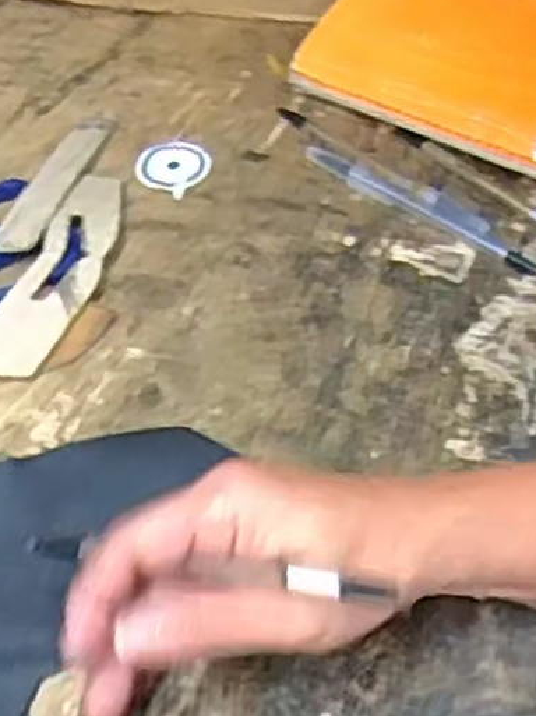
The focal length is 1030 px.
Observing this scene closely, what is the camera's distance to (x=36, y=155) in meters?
0.58

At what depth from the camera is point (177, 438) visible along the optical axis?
0.45 metres

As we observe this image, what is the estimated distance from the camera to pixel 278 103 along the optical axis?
0.60 metres

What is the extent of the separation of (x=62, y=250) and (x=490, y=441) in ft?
0.74

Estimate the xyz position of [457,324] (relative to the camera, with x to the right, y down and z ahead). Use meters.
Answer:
(0.089, -0.016, 0.482)

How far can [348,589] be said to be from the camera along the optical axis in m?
0.32

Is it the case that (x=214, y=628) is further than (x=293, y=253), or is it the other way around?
(x=293, y=253)

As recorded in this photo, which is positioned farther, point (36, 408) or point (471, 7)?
point (471, 7)

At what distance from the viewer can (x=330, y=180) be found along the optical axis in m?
0.55

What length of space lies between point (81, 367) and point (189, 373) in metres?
0.05

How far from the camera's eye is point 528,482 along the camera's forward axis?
14.07 inches

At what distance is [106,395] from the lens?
46.9 cm

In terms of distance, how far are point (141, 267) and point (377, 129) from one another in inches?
6.40

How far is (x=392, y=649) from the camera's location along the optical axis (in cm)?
38.6

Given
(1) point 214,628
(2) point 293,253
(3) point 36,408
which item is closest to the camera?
(1) point 214,628

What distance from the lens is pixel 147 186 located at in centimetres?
55.8

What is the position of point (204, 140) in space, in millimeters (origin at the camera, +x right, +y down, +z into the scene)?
(-37, -125, 582)

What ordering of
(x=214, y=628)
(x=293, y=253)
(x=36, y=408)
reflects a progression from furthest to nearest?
1. (x=293, y=253)
2. (x=36, y=408)
3. (x=214, y=628)

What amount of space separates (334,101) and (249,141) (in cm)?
5.7

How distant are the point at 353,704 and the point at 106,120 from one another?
0.36 metres

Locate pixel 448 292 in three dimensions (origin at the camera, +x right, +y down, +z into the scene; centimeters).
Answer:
(8.8, -3.2, 49.7)

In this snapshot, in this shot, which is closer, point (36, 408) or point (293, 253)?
point (36, 408)

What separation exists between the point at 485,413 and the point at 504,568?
0.11 m
